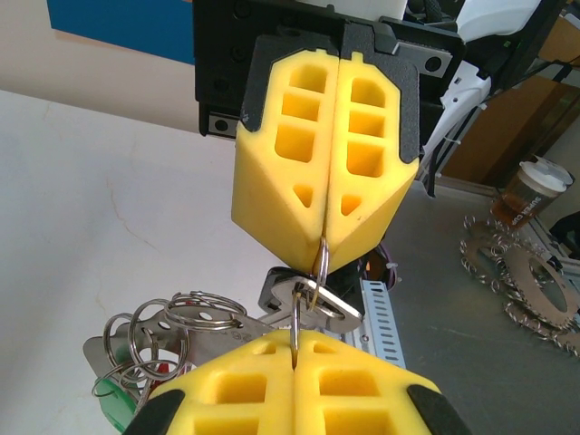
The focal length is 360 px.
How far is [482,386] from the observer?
474mm

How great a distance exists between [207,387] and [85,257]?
0.467 meters

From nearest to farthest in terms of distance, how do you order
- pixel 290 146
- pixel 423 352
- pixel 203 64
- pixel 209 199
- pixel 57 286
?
pixel 290 146, pixel 203 64, pixel 57 286, pixel 423 352, pixel 209 199

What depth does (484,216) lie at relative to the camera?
0.787 metres

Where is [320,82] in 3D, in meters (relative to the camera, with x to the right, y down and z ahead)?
(0.009, -0.040, 0.105)

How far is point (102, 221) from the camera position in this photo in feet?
1.671

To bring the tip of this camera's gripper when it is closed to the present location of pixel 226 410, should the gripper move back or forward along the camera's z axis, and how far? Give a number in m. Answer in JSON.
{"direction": "back", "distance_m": 0.034}

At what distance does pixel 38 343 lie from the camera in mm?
373

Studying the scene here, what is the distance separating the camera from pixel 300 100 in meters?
0.098

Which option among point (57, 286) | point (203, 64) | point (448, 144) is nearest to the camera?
point (203, 64)

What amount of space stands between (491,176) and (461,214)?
430 millimetres

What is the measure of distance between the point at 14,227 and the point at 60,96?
36.2 cm

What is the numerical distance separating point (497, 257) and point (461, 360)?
26.3cm

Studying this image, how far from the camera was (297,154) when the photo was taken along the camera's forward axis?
0.316 ft

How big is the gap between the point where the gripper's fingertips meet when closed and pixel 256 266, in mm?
432

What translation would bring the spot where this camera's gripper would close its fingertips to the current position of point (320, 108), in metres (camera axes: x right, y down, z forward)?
(0.007, -0.064, 0.003)

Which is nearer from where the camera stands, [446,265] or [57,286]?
[57,286]

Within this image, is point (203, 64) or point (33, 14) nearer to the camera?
point (203, 64)

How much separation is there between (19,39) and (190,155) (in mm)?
365

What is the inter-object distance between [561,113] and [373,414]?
46.30 inches

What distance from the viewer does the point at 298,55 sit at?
10.5cm

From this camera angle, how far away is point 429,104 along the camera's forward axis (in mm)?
146

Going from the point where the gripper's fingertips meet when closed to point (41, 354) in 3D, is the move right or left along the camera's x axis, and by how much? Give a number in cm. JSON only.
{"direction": "left", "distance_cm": 26.0}

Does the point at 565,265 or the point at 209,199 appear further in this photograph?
the point at 565,265

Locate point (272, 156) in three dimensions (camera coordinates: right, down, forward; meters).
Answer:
(-0.004, -0.015, 0.088)

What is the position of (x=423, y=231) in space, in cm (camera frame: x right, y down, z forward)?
(25.9, 2.8, 69.2)

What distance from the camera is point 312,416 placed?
0.058 m
